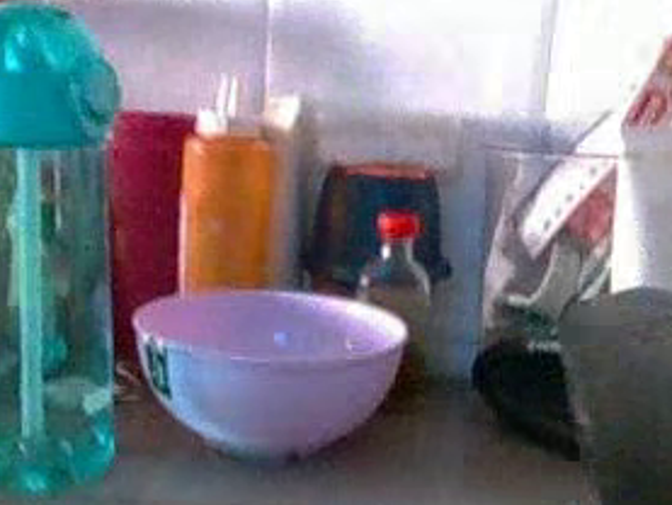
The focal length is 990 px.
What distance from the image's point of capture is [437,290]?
24.88 inches

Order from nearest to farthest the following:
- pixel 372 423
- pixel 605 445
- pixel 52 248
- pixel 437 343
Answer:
pixel 605 445
pixel 52 248
pixel 372 423
pixel 437 343

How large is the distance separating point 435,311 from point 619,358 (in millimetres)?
552

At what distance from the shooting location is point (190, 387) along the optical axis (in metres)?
0.466

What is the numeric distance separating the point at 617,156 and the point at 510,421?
157 mm

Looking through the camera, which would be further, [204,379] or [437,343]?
[437,343]

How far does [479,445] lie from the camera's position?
21.37 inches

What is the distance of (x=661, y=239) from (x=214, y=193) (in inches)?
9.94

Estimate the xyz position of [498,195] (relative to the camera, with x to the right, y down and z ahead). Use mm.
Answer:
(98, -34, 621)

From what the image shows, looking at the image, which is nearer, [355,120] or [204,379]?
[204,379]

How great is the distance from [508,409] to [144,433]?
0.199 metres

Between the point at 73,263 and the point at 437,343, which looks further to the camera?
the point at 437,343

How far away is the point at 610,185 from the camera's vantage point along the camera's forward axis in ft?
1.847

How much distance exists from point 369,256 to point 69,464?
0.757ft

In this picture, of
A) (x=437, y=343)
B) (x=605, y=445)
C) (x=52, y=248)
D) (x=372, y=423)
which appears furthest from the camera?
(x=437, y=343)

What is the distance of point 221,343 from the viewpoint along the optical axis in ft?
1.829

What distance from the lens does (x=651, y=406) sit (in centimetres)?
8.1

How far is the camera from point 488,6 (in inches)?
25.82

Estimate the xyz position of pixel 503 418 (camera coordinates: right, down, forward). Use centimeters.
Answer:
(9.3, 9.4, 56.1)

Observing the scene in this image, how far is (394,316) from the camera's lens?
1.910 ft

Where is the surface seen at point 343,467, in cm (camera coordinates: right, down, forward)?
(0.3, 11.0, 49.8)

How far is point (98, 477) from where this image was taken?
0.459 m
